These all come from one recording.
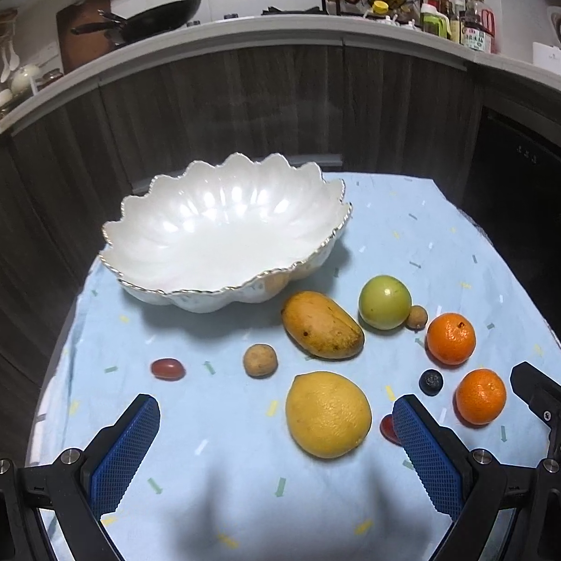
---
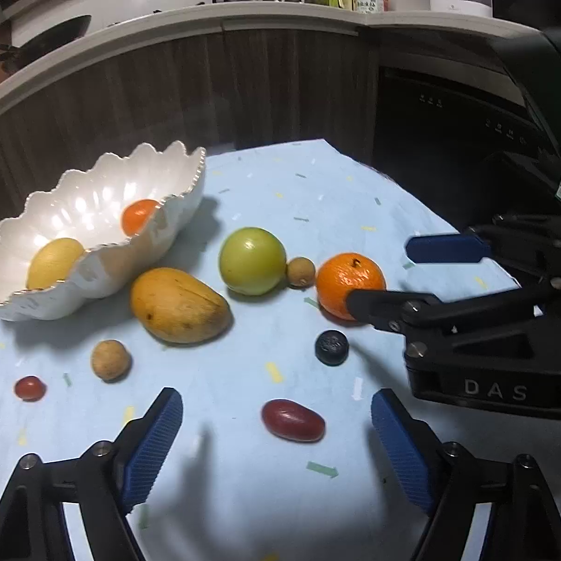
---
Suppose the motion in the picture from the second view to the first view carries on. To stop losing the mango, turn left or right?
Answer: right
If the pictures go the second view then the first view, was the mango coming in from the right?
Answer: no
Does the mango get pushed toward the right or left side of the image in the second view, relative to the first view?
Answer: left
